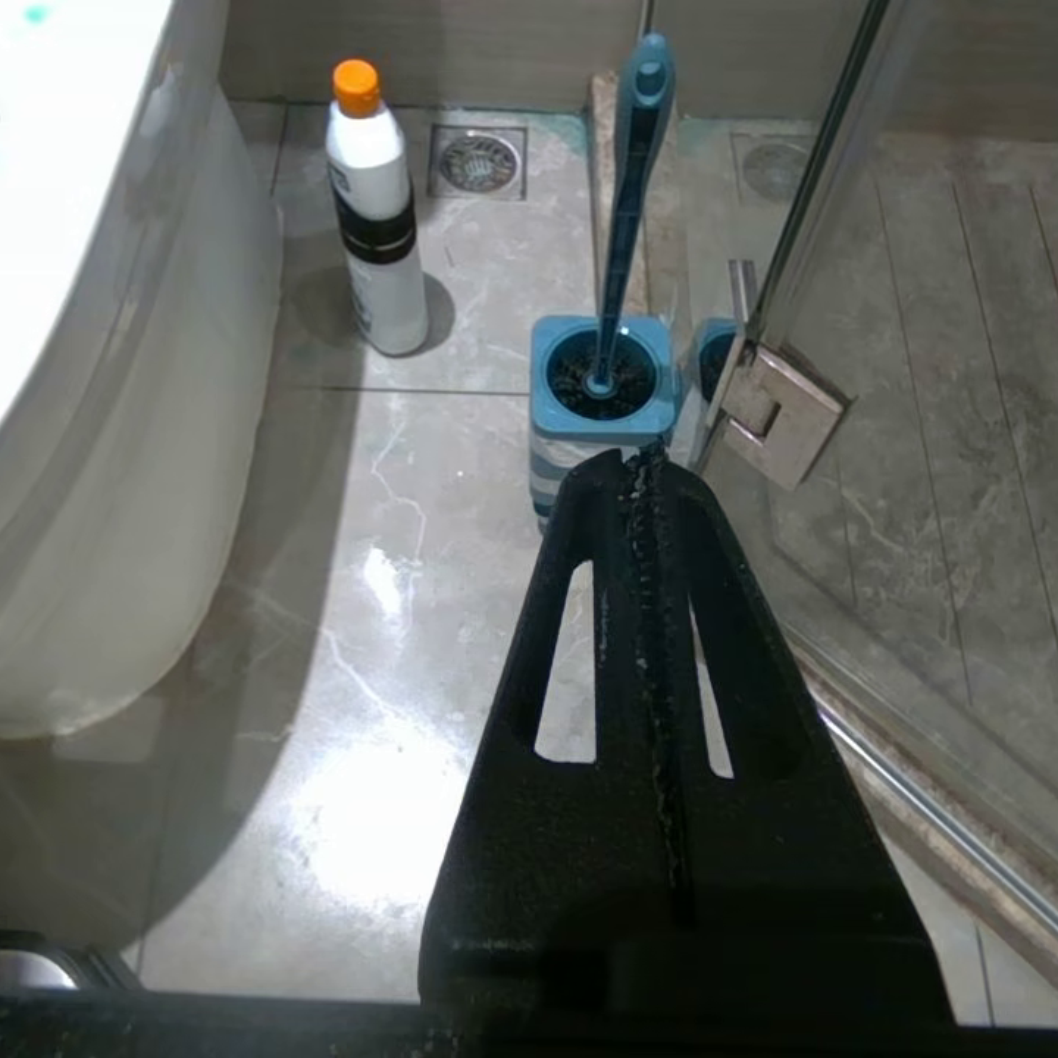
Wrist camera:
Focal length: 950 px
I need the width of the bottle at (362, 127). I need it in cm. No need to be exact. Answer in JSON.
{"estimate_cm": 6}
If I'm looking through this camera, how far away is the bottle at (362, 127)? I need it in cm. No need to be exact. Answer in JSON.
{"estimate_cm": 65}
